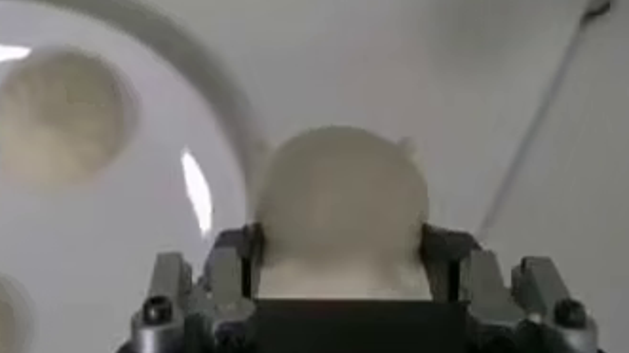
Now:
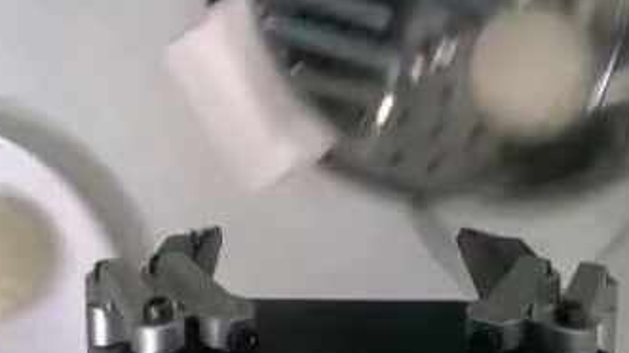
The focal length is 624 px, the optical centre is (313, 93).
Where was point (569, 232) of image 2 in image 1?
[541, 33]
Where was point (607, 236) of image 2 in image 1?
[579, 30]
